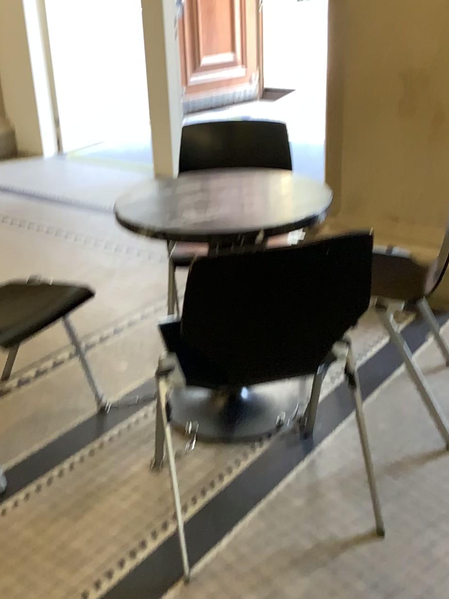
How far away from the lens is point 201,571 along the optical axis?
1827 millimetres

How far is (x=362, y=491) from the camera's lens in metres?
2.07

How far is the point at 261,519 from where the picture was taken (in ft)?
6.51

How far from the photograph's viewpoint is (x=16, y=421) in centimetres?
244

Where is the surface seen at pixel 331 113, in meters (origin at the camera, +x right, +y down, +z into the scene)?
(0.48, -0.83, 3.30)

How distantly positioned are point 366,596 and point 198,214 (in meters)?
1.03

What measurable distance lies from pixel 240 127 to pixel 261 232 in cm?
92

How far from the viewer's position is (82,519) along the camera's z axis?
2015mm

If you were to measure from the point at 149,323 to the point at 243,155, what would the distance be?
865 mm

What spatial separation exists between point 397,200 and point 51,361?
158 cm

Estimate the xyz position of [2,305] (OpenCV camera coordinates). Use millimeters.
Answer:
(-727, 20, 2432)

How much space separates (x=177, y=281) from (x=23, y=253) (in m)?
1.50

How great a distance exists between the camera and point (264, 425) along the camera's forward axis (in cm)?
236

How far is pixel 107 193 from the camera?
491 cm

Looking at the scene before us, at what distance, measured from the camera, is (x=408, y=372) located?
2.37m

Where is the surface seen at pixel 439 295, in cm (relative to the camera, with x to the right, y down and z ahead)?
(88, -2, 306)

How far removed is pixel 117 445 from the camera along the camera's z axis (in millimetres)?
2317

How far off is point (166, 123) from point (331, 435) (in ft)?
4.37
